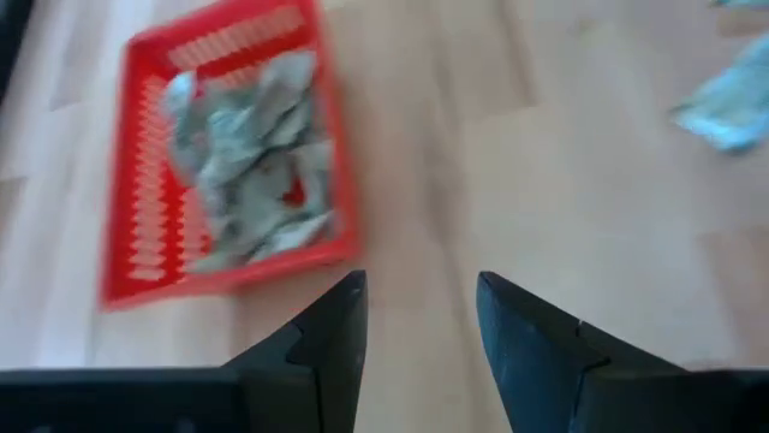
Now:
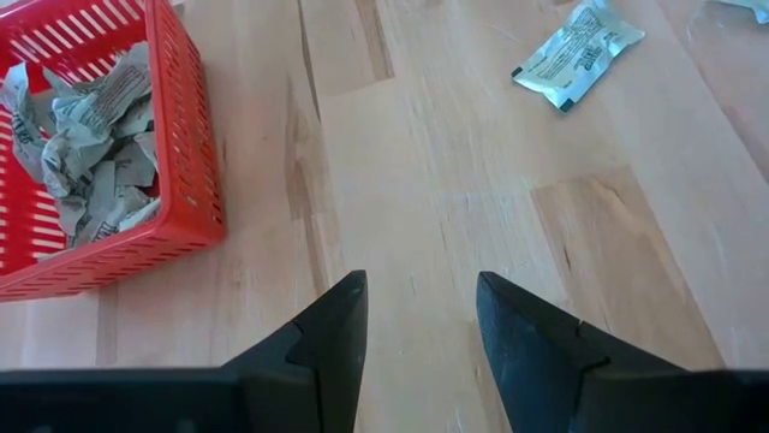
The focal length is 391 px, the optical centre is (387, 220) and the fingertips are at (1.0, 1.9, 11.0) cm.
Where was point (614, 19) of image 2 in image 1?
out of view
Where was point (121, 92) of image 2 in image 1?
[272, 105]
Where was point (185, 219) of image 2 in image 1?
[339, 240]
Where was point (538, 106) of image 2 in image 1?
[701, 147]
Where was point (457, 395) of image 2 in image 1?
out of view
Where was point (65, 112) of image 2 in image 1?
[223, 125]
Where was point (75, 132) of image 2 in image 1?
[230, 144]
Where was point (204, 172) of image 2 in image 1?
[347, 190]
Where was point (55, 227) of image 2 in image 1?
[197, 229]
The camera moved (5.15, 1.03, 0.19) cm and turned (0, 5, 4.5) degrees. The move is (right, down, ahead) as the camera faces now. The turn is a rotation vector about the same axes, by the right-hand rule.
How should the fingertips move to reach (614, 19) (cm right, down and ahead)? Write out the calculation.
Match in image 1: out of view, so can't triangulate
Depth ≈ 18.4 cm
Right of the camera ≈ 10.8 cm
Down from the camera ≈ -9.6 cm
Offset = (right, down, depth) − fingertips = (10.8, -9.6, 18.4) − (1.0, 1.9, 11.0) = (9.8, -11.5, 7.4) cm
Between the fingers? no
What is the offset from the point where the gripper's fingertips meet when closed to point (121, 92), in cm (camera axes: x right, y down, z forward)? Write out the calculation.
Match in image 1: (272, 105)
Lens distortion: small
Corrected for the turn = (272, 105) rotated by (0, -5, -4.5) degrees = (225, 112)
Shift in x = 225 − 121 = 104 px
Pixels from centre = 225 − 387 = -162 px
Depth = (focal length × move right − pixels from centre × move ahead) ÷ shift = (391 × 5.15 − (-162) × 0.19) ÷ 104 = (2013.65 − (-30.78)) ÷ 104 = 2044.43 ÷ 104 = 19.7 cm
Right of the camera ≈ -13.6 cm
Down from the camera ≈ -6.5 cm
Offset = (right, down, depth) − fingertips = (-13.6, -6.5, 19.7) − (1.0, 1.9, 11.0) = (-14.6, -8.4, 8.7) cm
Between the fingers? no
